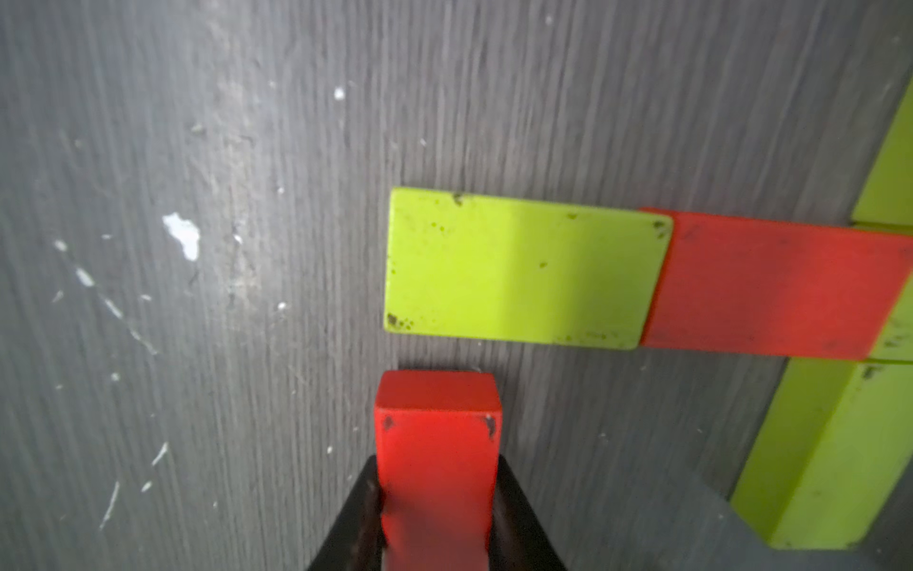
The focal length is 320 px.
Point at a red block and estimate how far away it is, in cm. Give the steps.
Position in the image: (437, 419)
Edges: (377, 470), (497, 470)
Size in pixels = 497 - 377 = 120 px
Actual size ~ 2.8 cm
Depth = focal length * actual size / size in pixels = 320 * 2.8 / 120 = 7.5 cm
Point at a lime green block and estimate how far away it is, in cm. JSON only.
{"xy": [524, 269], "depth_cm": 6.8}
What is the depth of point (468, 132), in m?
0.076
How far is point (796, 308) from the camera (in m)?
0.074
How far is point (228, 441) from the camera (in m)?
0.097
